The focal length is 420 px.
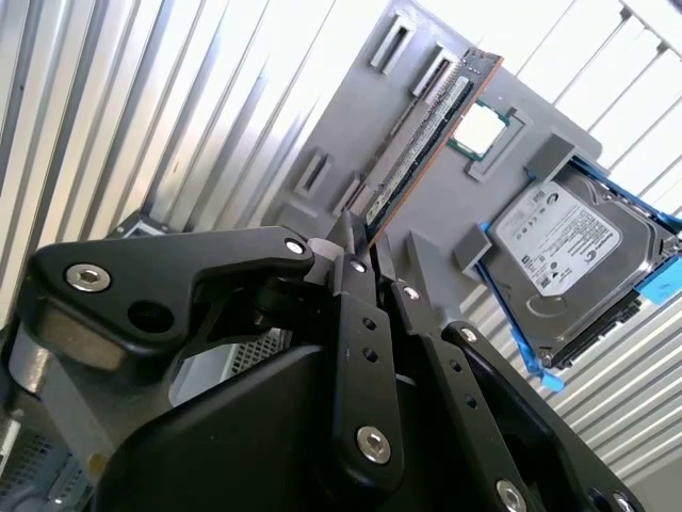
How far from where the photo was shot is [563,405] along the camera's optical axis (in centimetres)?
48.4

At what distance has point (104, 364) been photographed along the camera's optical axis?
0.206 ft

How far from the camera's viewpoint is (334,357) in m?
0.079

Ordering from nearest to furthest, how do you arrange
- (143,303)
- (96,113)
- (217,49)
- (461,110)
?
(143,303) < (461,110) < (217,49) < (96,113)

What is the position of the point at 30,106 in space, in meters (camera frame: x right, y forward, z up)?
(-0.248, 0.334, 0.119)

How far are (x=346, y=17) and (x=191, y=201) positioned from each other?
19.5 centimetres

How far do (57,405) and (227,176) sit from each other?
0.308 m

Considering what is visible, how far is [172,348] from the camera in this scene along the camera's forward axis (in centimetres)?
6.4

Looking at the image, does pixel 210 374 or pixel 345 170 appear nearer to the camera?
pixel 210 374

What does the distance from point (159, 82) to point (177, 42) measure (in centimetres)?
3.4

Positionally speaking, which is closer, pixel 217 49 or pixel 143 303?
pixel 143 303

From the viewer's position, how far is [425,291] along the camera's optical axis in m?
0.291

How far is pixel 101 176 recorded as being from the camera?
0.360m

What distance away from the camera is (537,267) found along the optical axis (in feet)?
0.952

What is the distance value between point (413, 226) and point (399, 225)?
0.013 meters

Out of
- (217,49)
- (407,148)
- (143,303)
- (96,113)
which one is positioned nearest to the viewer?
(143,303)

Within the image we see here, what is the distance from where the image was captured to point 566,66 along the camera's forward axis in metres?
0.311

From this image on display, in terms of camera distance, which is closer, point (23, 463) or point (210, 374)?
point (210, 374)

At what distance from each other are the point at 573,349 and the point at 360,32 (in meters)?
0.253

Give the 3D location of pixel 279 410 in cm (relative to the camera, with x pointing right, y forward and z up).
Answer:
(-1.0, 6.9, -2.6)

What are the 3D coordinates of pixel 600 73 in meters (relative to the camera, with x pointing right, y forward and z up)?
(0.195, 0.313, 0.136)

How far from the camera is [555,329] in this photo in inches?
10.02
